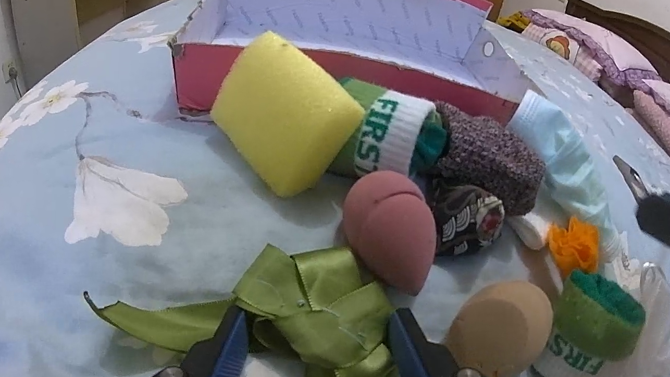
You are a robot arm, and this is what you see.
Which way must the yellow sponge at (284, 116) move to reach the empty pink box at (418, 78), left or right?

right

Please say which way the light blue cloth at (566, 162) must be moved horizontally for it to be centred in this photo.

left

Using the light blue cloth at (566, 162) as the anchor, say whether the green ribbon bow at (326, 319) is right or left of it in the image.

left

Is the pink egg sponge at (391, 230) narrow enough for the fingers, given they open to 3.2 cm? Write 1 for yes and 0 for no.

0

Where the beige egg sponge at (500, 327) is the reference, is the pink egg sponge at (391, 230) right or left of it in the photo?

left

